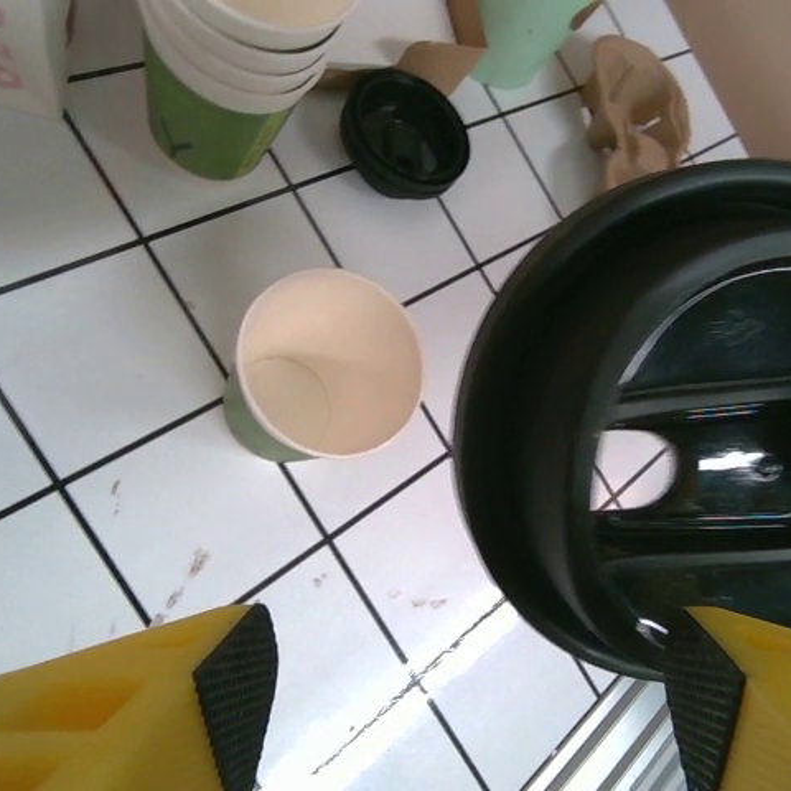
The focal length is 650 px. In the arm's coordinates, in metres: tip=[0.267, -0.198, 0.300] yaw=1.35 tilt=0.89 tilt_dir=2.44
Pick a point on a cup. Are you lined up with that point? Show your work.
Cup: pixel (323, 386)
Spot straight below the gripper: (184, 607)
Offset right in the picture ≈ 0.063 m
Offset up in the picture ≈ 0.129 m
Picture right, in the arm's axes = (cos(yaw), sin(yaw)) = (cos(1.35), sin(1.35)) = (0.219, 0.976)
Picture up, in the arm's axes = (-sin(yaw), cos(yaw)) = (-0.976, 0.219)
Move = offset right × picture right + offset up × picture up = 0.063 × (0.219, 0.976) + 0.129 × (-0.976, 0.219) = (-0.112, 0.090) m
Target = tip + move = (0.267, -0.198) + (-0.112, 0.090) = (0.155, -0.108) m
Length of the move = √((-0.112)² + 0.090²) = 0.144 m
Lined up (within 0.02 m)? 0.144 ≥ 0.02, so no
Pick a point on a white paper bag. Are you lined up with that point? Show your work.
White paper bag: pixel (0, 48)
Spot straight below the gripper: (184, 607)
Offset right in the picture ≈ -0.121 m
Offset up in the picture ≈ 0.258 m
Picture right, in the arm's axes = (cos(yaw), sin(yaw)) = (cos(1.35), sin(1.35)) = (0.219, 0.976)
Picture up, in the arm's axes = (-sin(yaw), cos(yaw)) = (-0.976, 0.219)
Move = offset right × picture right + offset up × picture up = -0.121 × (0.219, 0.976) + 0.258 × (-0.976, 0.219) = (-0.278, -0.062) m
Target = tip + move = (0.267, -0.198) + (-0.278, -0.062) = (-0.011, -0.260) m
Length of the move = √((-0.278)² + (-0.062)²) = 0.285 m
Lined up (within 0.02 m)? 0.285 ≥ 0.02, so no
